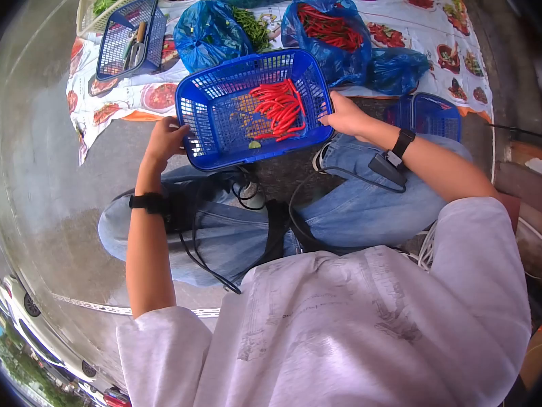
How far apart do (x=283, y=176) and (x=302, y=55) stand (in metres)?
0.440

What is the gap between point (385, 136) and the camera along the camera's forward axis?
0.293 metres

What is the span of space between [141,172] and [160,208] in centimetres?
7.1

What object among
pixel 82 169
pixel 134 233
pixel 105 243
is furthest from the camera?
pixel 82 169

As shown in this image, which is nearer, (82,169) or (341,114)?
(341,114)

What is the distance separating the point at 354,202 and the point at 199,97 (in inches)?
18.13

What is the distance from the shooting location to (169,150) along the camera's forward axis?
1.137 feet

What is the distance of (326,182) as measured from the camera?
2.468 feet

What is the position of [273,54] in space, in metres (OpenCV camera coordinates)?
(0.006, -0.324, 0.371)

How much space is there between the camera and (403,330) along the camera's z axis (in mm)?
164

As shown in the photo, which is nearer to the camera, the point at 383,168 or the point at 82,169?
the point at 383,168

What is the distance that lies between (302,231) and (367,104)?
587mm

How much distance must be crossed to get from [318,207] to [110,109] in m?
0.882

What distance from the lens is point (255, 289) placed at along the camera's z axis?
0.281 meters

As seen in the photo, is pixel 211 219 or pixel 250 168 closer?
pixel 211 219

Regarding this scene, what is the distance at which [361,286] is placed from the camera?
0.258m

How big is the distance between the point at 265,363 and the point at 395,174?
0.326 metres

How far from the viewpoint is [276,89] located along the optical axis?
0.527m

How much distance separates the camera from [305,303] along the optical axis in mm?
237

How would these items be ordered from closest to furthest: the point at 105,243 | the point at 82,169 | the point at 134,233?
1. the point at 134,233
2. the point at 105,243
3. the point at 82,169

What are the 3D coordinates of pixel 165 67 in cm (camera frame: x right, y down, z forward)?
(-40.1, -51.5, 59.3)

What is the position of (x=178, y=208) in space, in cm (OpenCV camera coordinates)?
(-17.6, 1.0, 37.1)

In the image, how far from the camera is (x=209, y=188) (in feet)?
1.793
